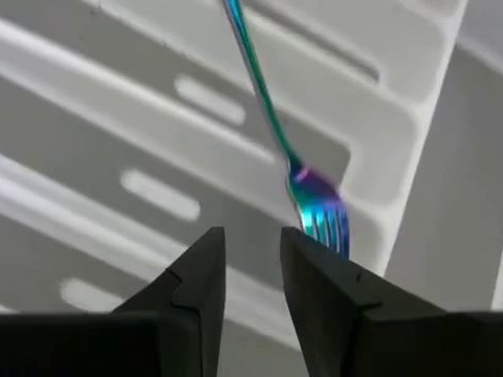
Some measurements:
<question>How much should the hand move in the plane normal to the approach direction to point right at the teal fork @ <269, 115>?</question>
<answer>Right by 1.9 centimetres / up by 2.4 centimetres</answer>
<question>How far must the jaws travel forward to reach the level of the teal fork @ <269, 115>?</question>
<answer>Approximately 11.6 centimetres</answer>
